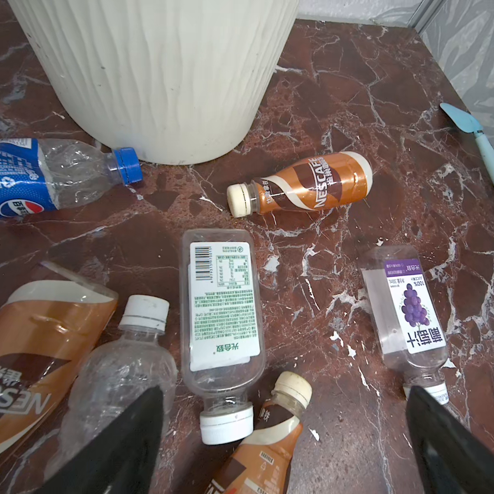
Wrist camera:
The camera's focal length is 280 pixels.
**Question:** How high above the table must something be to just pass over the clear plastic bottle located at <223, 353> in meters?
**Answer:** 0.044

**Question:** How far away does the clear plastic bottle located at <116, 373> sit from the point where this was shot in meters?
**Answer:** 0.177

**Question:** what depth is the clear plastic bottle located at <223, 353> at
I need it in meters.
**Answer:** 0.216

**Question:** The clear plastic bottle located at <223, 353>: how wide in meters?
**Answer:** 0.064

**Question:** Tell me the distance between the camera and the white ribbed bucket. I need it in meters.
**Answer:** 0.207

